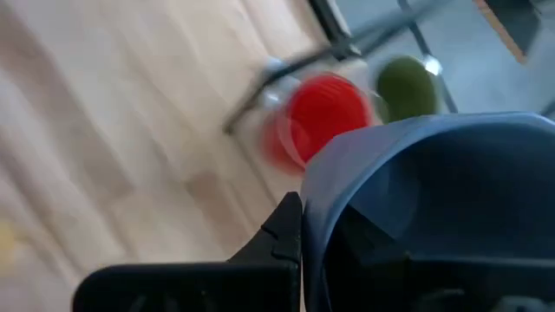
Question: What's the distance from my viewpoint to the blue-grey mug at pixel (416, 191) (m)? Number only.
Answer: 0.143

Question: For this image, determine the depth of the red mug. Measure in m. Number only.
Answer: 0.242

